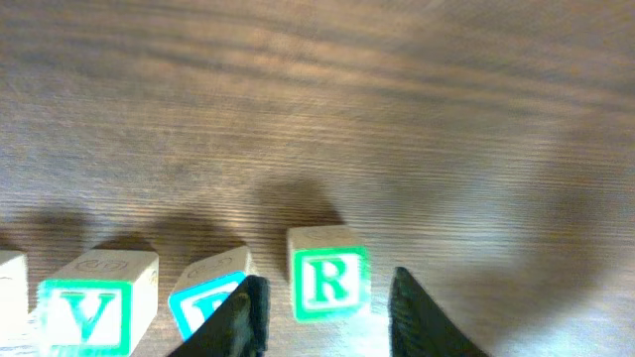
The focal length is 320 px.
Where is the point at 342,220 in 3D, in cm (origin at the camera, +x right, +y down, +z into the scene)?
(1.2, 2.0, 15.8)

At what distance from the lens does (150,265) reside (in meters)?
0.134

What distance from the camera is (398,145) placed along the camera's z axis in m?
0.159

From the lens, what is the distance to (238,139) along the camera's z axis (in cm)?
14.6

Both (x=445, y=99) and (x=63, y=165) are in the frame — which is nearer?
(x=63, y=165)

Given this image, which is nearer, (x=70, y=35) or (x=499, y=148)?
(x=70, y=35)

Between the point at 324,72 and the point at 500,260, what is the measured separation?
0.137 meters

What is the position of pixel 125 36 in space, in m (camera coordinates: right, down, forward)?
(-0.081, -0.060, 0.135)

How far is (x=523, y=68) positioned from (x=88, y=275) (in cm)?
21.8

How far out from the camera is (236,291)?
0.274 feet

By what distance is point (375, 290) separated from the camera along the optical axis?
16.5cm

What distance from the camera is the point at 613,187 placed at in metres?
0.182

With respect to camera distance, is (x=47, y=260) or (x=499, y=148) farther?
(x=499, y=148)

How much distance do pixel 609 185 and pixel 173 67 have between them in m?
0.239

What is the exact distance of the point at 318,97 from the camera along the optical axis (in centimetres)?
15.0

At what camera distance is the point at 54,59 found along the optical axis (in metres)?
0.131

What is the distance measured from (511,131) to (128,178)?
0.618 feet

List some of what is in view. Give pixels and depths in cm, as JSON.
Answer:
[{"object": "tilted blue-lettered block", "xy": [202, 292], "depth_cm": 12.1}]
